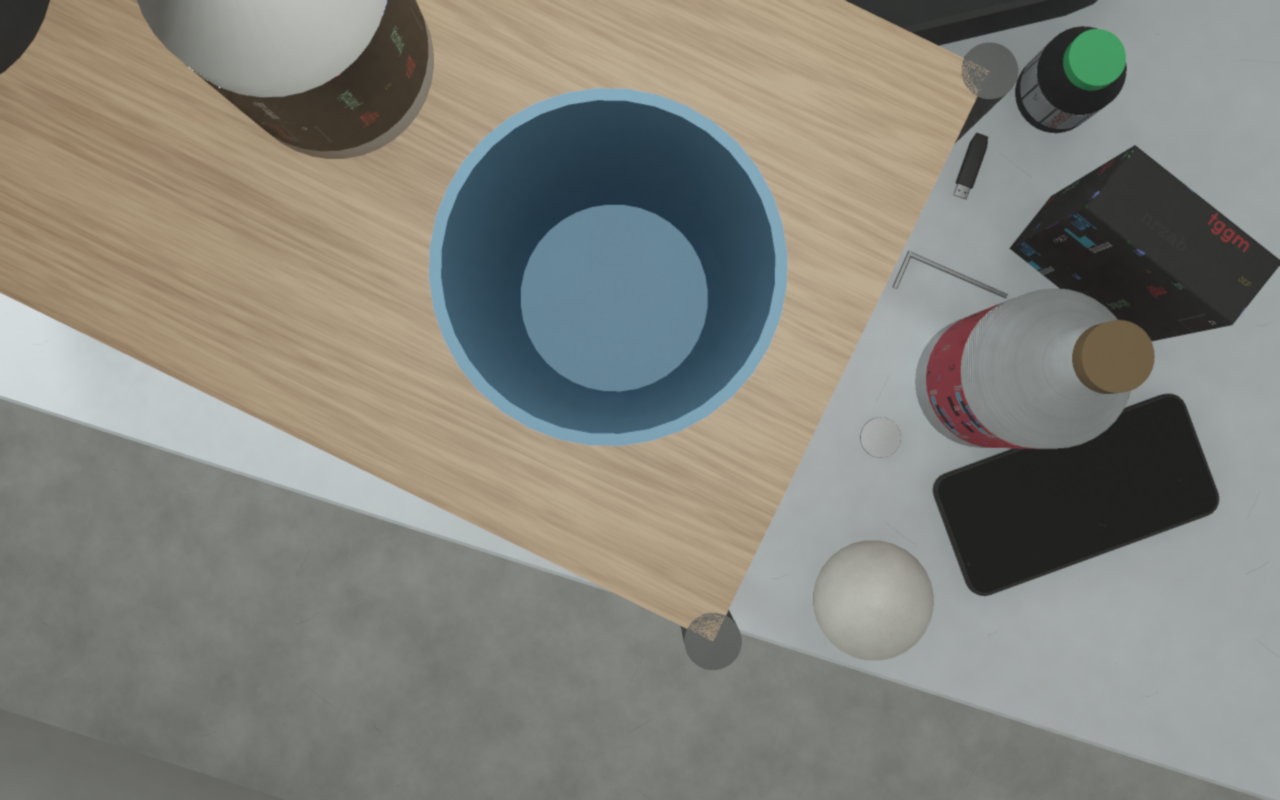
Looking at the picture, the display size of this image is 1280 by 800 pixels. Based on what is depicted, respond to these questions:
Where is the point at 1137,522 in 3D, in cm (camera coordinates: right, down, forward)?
(28.4, 7.0, 103.2)

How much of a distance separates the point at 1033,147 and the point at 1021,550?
0.23 meters

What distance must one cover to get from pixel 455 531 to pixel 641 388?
20.44 inches

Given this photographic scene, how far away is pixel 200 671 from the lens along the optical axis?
1.77 m

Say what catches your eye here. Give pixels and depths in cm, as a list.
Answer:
- ball (873,600): 97.3 cm
- cup (608,267): 54.3 cm

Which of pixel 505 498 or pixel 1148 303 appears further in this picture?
pixel 1148 303

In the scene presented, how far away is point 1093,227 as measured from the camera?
0.88 m

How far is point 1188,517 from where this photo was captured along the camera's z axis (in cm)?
103.2

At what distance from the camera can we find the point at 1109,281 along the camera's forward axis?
37.45 inches

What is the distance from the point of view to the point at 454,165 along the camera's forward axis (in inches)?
21.58

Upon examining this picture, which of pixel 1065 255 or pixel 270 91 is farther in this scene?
pixel 1065 255

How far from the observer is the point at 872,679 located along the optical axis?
1765 millimetres

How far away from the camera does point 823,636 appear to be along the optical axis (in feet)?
3.41

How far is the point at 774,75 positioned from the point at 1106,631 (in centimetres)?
58.8

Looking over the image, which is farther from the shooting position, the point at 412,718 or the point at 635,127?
the point at 412,718

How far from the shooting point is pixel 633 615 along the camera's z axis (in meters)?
1.77

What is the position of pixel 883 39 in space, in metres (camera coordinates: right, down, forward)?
(0.074, -0.109, 0.549)

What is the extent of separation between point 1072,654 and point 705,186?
0.63m
